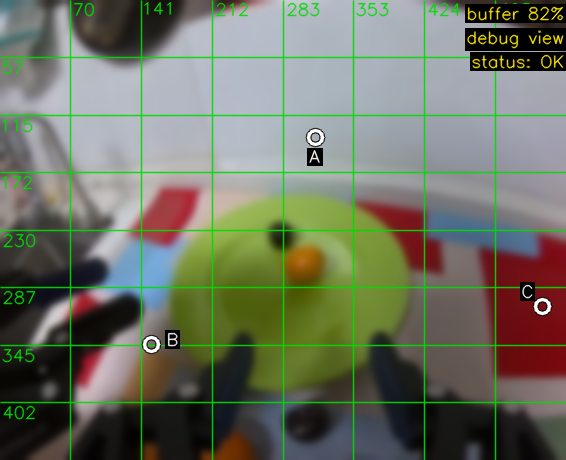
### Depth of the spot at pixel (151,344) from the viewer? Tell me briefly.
About 8.6 inches from the camera.

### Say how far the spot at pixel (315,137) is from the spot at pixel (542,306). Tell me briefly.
12.2 inches

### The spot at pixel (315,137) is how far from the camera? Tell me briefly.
Around 11.5 inches.

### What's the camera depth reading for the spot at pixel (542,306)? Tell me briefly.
6.8 inches.

